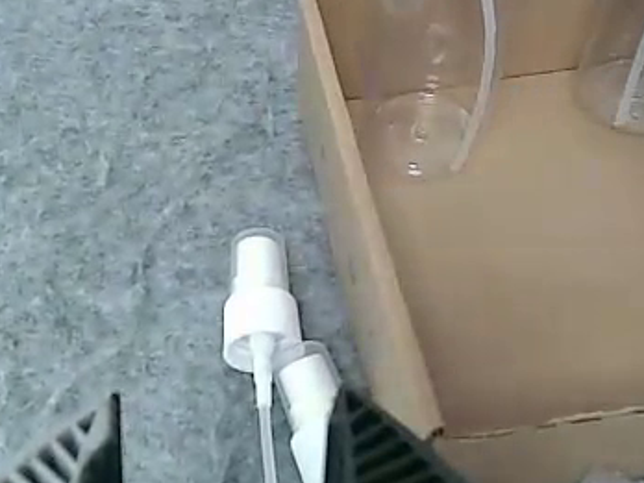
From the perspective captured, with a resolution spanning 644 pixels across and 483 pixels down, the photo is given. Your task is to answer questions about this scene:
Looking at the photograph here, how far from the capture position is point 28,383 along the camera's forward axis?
0.244 meters

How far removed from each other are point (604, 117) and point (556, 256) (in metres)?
0.064

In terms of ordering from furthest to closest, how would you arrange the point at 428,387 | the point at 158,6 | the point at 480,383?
the point at 158,6
the point at 480,383
the point at 428,387

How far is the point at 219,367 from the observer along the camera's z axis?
0.820 ft

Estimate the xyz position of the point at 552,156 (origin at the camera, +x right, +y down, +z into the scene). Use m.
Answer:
(0.078, -0.029, 0.302)

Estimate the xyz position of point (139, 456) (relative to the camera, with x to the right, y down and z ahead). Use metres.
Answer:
(-0.052, 0.061, 0.232)

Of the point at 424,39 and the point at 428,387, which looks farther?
the point at 424,39

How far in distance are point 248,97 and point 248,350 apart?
4.60 inches

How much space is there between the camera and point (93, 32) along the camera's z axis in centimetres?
33.9

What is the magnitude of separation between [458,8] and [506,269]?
0.081 m

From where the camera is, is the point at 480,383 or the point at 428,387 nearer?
the point at 428,387

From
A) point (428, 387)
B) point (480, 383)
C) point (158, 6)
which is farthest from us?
point (158, 6)

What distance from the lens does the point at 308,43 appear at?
263 mm

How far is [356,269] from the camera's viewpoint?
0.768 ft

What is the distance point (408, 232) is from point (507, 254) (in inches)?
1.26

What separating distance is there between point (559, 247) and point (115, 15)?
19.9 centimetres

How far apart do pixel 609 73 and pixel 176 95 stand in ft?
0.519

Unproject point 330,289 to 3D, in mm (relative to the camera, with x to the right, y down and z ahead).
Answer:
(3, 15, 268)

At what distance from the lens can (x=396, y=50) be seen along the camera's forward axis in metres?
0.291

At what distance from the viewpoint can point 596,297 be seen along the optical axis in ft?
0.884

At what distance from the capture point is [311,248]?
0.909 feet

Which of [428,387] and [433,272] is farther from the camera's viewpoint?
[433,272]

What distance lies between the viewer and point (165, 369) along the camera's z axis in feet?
0.816
